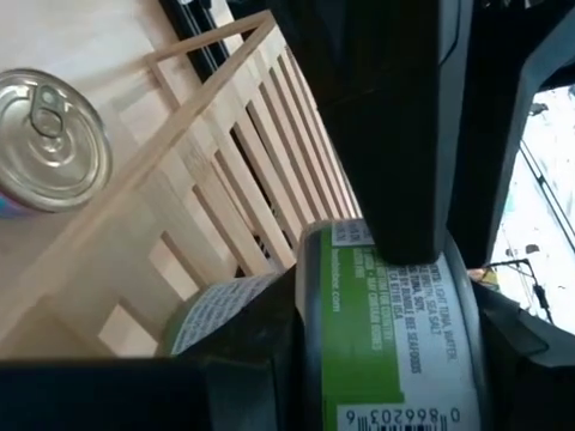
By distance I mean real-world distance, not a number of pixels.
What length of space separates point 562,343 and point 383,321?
0.030 metres

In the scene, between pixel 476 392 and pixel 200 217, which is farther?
pixel 200 217

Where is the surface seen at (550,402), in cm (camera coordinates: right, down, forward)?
(3.4, 2.4, 4.7)

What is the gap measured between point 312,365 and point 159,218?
77 mm

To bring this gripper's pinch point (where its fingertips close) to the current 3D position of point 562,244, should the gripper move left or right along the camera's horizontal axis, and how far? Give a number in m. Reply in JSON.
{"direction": "right", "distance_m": 2.539}

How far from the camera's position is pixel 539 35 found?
0.098 metres

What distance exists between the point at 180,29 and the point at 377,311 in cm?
46.6

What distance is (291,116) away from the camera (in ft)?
0.878

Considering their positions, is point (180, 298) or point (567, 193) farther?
point (567, 193)

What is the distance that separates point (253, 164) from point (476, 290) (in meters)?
0.141

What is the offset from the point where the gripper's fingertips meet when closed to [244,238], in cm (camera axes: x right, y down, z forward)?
(-3.9, -0.8, 6.5)

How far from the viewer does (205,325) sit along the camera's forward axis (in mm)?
114

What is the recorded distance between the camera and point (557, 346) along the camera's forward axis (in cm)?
5.6

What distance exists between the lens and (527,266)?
336.2 centimetres

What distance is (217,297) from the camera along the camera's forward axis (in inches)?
4.90

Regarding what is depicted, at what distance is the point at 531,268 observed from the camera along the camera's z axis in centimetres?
332.9

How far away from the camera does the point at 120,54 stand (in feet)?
1.222

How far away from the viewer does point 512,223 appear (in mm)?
3645

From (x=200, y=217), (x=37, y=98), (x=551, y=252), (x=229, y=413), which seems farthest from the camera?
(x=551, y=252)

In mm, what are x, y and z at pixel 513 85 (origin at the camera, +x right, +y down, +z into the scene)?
(61, -35, 99)

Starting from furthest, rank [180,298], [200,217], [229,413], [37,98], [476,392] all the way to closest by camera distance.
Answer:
[37,98]
[200,217]
[180,298]
[476,392]
[229,413]

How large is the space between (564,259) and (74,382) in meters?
4.178

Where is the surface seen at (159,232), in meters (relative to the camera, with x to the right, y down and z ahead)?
(-0.040, 0.006, 0.128)

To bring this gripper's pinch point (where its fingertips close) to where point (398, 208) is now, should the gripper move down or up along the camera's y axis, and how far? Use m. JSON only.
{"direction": "up", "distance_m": 0.020}

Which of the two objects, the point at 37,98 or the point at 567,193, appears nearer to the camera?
the point at 37,98

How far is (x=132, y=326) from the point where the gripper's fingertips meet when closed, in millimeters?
64

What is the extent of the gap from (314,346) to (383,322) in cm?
1.4
